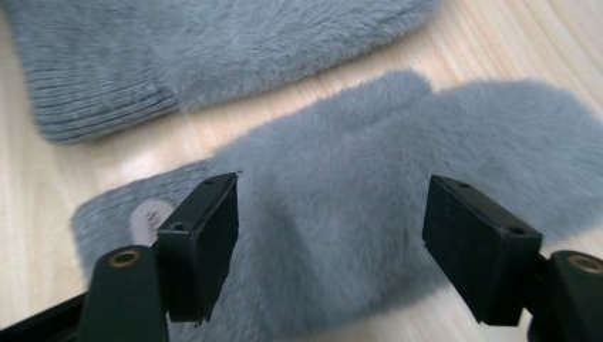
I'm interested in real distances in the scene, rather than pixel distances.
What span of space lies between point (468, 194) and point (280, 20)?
119 mm

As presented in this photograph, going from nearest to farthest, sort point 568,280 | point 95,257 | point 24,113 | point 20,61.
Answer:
point 568,280
point 95,257
point 20,61
point 24,113

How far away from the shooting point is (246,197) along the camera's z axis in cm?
12.4

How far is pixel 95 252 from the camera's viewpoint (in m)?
0.110

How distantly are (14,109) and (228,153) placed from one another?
5.02 inches

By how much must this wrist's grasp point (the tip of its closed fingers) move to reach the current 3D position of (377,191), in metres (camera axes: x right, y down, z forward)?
(0.021, 0.001, 0.008)

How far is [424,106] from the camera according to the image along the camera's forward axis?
0.137m

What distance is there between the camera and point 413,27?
0.164m

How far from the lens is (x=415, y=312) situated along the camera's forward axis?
0.450ft

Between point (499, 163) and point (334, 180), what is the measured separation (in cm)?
6.7

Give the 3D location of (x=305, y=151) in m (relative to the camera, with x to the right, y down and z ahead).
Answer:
(0.002, -0.008, 0.129)

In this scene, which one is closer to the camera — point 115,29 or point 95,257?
point 95,257

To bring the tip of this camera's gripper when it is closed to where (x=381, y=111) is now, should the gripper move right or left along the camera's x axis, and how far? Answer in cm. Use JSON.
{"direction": "right", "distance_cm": 2.8}

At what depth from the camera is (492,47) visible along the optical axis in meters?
0.177

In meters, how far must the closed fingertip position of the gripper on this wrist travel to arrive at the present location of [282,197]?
0.020

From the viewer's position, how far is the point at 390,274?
4.52 inches

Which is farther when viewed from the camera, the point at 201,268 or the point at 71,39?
the point at 71,39

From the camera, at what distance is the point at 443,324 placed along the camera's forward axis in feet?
0.446

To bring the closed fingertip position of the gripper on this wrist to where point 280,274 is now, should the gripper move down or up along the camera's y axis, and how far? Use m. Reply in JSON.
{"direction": "down", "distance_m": 0.032}

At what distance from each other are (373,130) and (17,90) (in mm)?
190

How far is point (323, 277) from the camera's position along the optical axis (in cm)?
11.3

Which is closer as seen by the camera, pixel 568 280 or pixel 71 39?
pixel 568 280

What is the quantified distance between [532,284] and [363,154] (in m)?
0.073

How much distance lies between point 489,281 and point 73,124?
16.3 centimetres

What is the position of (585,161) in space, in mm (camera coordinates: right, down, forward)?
(115, -4, 124)

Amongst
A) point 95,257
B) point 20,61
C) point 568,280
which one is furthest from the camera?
point 20,61

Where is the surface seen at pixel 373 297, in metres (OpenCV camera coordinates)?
(0.026, 0.046, 0.113)
